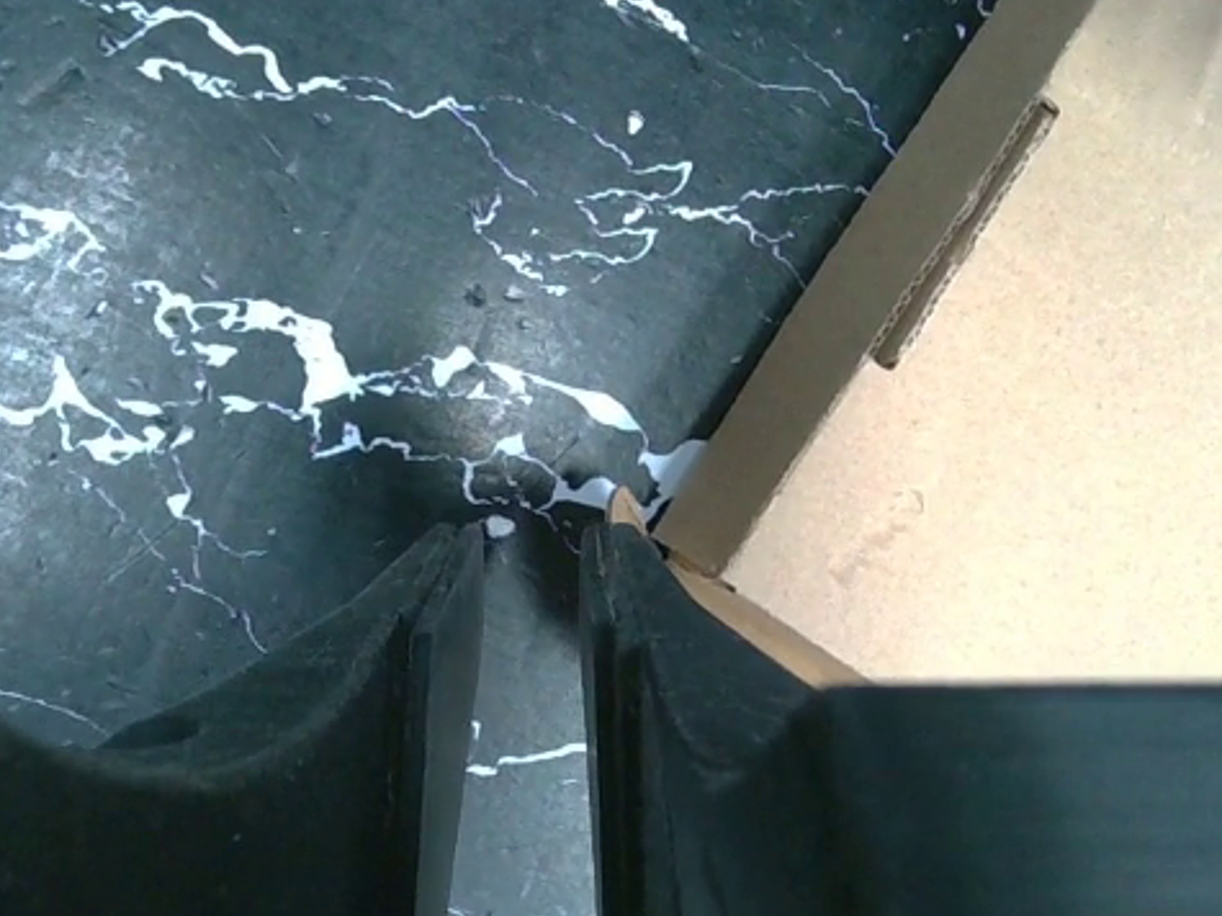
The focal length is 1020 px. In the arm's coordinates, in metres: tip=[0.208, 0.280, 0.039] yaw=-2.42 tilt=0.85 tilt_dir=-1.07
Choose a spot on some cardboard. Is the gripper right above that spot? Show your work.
Cardboard: at (1066, 430)
Going straight down, the gripper lands at: (492, 520)
Offset right in the picture ≈ 0.086 m
Offset up in the picture ≈ 0.016 m
Picture right, in the arm's axes = (cos(yaw), sin(yaw)) = (cos(-2.42), sin(-2.42)) = (-0.751, -0.661)
Picture up, in the arm's axes = (-sin(yaw), cos(yaw)) = (0.661, -0.751)
Move = offset right × picture right + offset up × picture up = 0.086 × (-0.751, -0.661) + 0.016 × (0.661, -0.751) = (-0.054, -0.069) m
New position = tip + move = (0.208, 0.280) + (-0.054, -0.069) = (0.154, 0.211) m
Distance to move = √((-0.054)² + (-0.069)²) = 0.088 m
Lined up (within 0.02 m)? 0.088 ≥ 0.02, so no
